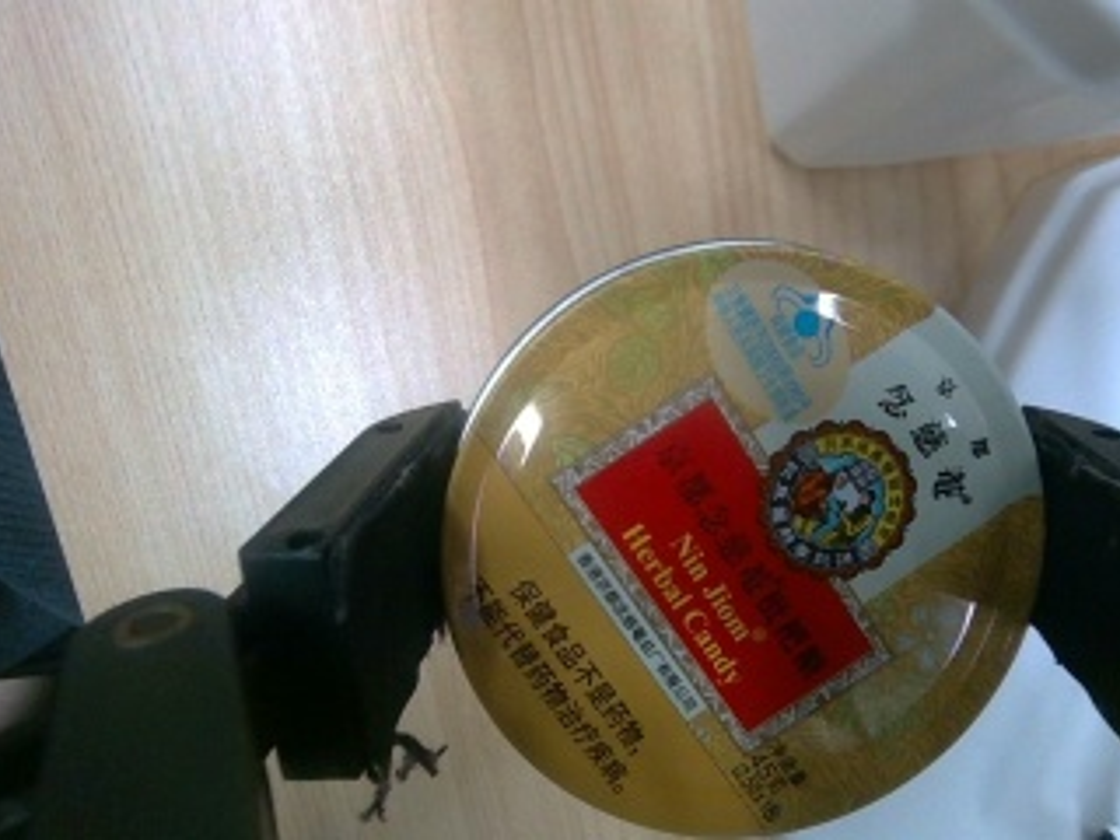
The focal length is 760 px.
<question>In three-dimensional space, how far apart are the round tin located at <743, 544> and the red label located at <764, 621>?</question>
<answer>About 0.9 cm</answer>
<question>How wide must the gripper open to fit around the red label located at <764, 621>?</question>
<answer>About 1.4 cm</answer>
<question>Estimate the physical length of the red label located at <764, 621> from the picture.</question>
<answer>About 3.4 cm</answer>
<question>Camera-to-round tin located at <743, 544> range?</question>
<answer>About 8.2 cm</answer>
